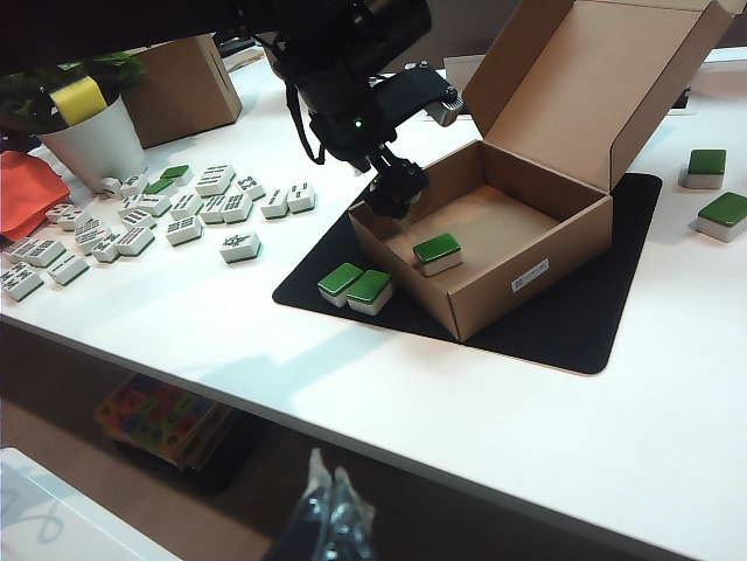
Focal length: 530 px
**Question:** What's the distance between the gripper's fingertips and the small white label?
**Answer:** Something like 424 mm.

